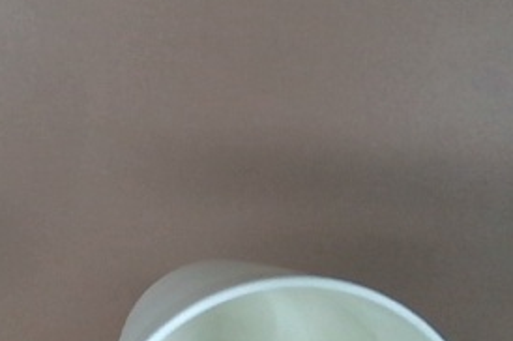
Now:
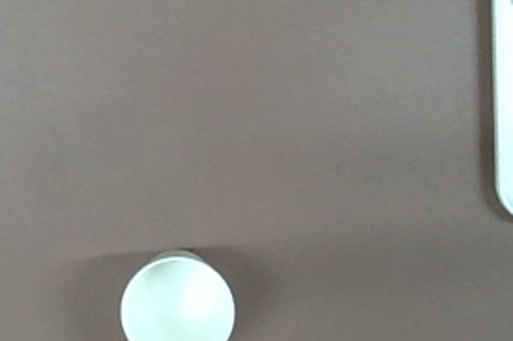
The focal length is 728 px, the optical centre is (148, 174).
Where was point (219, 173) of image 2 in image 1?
[296, 198]
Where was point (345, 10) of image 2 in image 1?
out of view
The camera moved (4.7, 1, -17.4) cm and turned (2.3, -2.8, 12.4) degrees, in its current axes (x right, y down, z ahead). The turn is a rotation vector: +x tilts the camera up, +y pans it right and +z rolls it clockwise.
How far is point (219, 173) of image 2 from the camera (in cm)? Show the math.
Same point in image 1: (296, 198)
Lens distortion: small
Without the rotation = (296, 198) rotated by (-2.3, 2.8, -12.4) degrees = (338, 191)
Parallax in x = 338 - 219 = 119 px
Pixels from centre = 338 - 148 = 190 px
Depth = (focal length × move right - pixels from centre × move ahead) / parallax = (728 × 4.7 - 190 × (-17.4)) / 119 = (3421.6 - (-3306)) / 119 = 6727.6 / 119 = 56.5 cm
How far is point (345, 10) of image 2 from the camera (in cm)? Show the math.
Same point in image 1: out of view, so can't triangulate
Depth ≈ 55.9 cm
